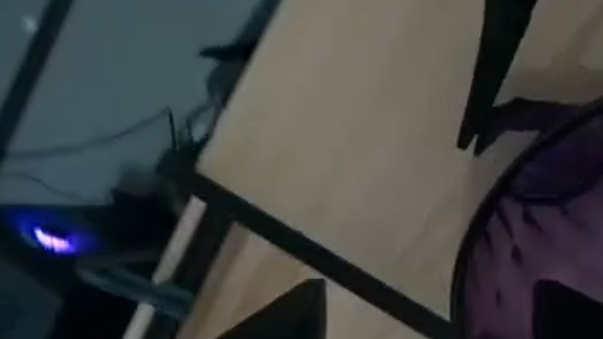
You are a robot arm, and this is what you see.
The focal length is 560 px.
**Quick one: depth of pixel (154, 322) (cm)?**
47.5 centimetres

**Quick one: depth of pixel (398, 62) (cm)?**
28.2 centimetres

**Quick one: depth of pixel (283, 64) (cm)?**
30.0 centimetres

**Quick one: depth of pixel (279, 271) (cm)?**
44.9 centimetres

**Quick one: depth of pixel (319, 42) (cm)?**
29.6 centimetres

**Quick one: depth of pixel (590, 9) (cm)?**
25.1 centimetres

